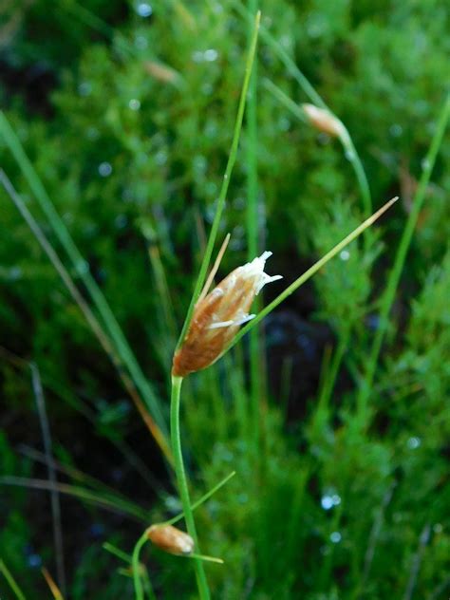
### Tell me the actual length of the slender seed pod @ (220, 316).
approximately 0.015 m

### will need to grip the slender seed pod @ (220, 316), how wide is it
approximately 0.005 m

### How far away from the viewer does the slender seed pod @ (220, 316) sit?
approximately 0.135 m

